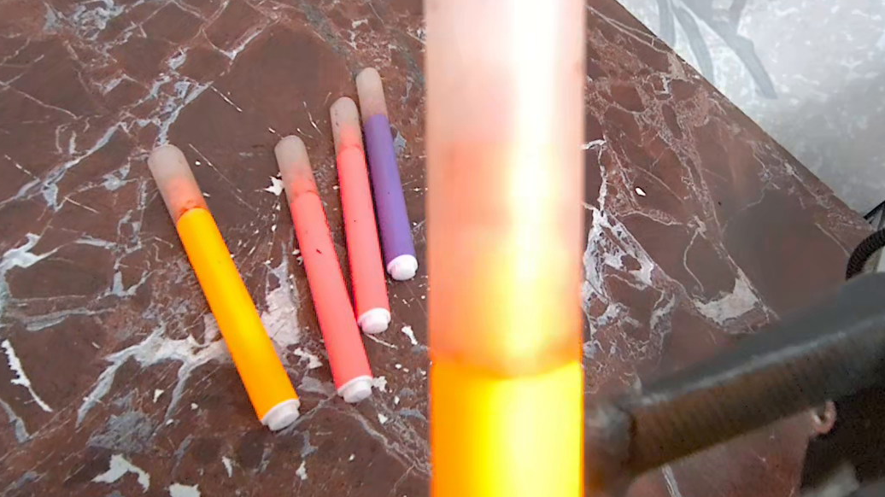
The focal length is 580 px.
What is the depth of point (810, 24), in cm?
55.0
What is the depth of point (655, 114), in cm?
47.9
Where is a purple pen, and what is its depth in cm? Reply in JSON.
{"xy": [375, 114], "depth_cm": 33.3}
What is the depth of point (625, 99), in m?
0.47
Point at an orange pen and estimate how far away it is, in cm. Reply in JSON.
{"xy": [261, 370], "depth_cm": 23.0}
